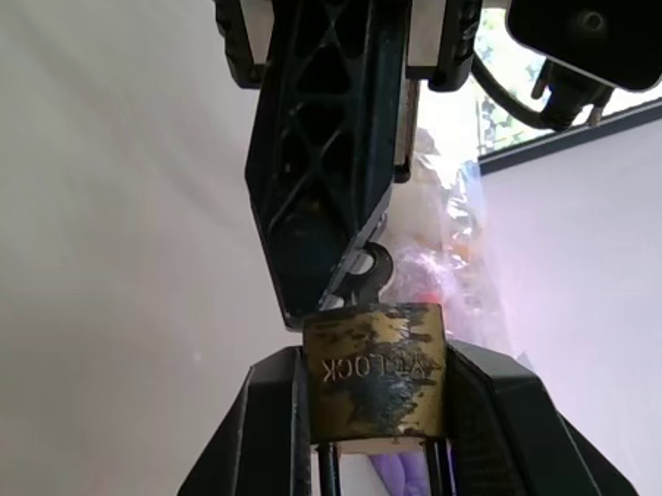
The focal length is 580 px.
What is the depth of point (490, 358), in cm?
8.8
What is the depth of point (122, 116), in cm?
26.8
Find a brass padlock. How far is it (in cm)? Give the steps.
Pixel: (375, 357)
Opposite edges: (308, 375), (444, 369)
Size in the image = √((444 - 308)² + (375 - 369)²) = 136 px
Physical size ≈ 2.2 cm
Distance from the camera = focal length · physical size / size in the image = 580 · 2.2 / 136 = 9.4 cm
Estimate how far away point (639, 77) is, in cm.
13.5
